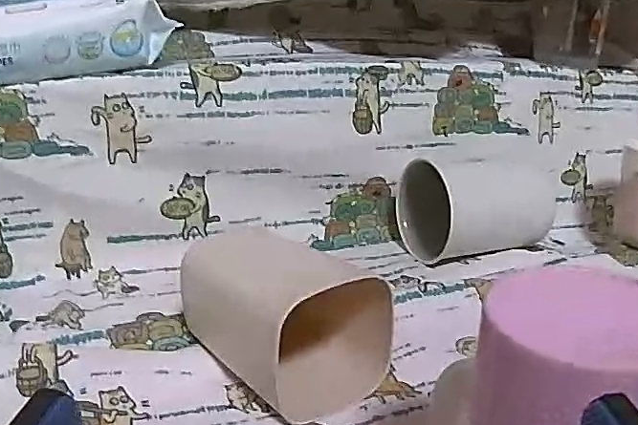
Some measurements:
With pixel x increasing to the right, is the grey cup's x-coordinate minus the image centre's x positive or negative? positive
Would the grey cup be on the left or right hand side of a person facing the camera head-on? left
